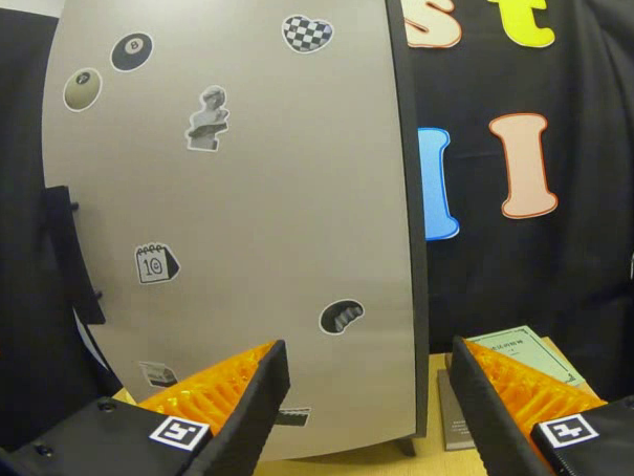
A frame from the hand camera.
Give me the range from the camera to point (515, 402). about 84 millimeters
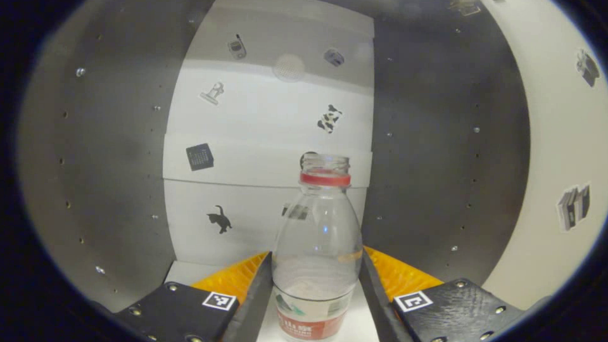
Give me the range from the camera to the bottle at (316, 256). about 111 millimeters
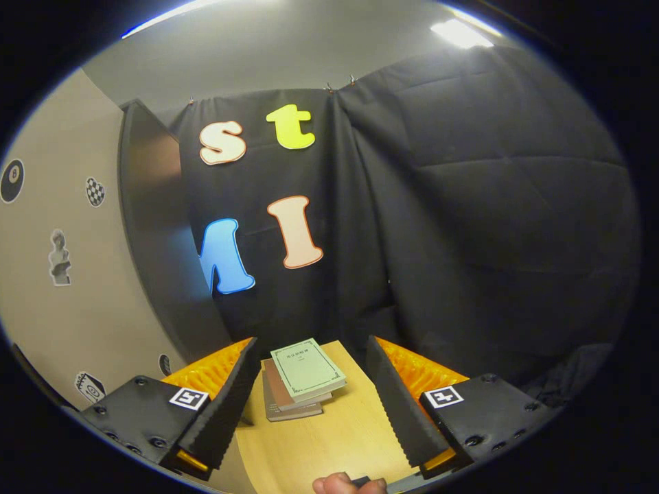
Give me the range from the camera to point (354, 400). about 509 millimeters
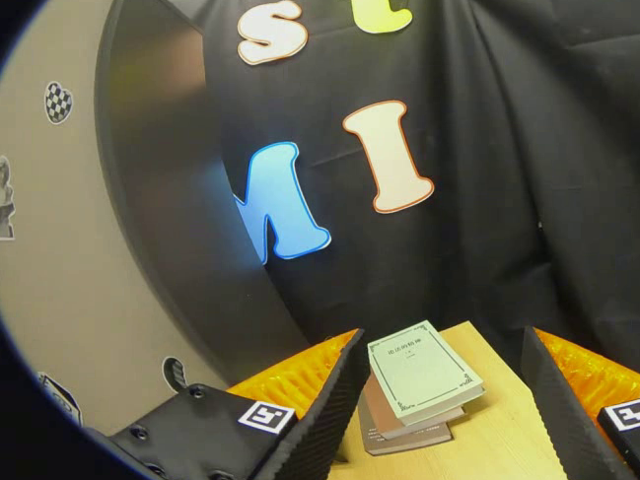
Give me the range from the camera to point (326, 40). about 705 millimeters
